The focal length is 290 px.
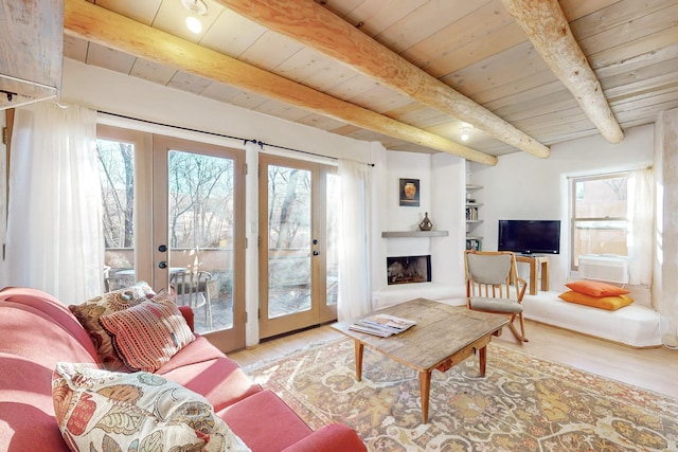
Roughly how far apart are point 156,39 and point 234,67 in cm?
46

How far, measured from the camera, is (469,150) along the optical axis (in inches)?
161

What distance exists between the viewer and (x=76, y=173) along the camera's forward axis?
6.50 feet

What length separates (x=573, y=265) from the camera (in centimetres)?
396

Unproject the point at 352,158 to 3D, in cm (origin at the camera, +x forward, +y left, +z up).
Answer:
(378, -17, 89)

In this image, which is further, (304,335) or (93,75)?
(304,335)

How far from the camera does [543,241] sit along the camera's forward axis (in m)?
3.99

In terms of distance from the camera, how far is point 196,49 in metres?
1.81

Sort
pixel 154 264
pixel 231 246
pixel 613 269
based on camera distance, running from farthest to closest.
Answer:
1. pixel 613 269
2. pixel 231 246
3. pixel 154 264

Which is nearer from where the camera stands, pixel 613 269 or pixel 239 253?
pixel 239 253

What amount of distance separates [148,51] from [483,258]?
3665 mm

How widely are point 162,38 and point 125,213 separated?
4.37 ft

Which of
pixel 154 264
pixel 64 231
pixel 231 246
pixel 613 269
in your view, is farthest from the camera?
pixel 613 269

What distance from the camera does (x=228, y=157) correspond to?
2.77 meters

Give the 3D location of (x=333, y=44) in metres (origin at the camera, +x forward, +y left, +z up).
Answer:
(1.54, 0.03, 0.97)

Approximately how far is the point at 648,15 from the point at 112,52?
324 centimetres

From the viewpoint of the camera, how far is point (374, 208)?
397 centimetres

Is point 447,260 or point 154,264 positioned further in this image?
point 447,260

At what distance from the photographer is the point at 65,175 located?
1.94 metres

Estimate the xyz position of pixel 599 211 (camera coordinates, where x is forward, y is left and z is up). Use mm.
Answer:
(3795, -3435, 196)

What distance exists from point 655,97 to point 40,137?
16.0ft

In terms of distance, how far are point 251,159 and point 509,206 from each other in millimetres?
3918

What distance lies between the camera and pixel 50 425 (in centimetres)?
64
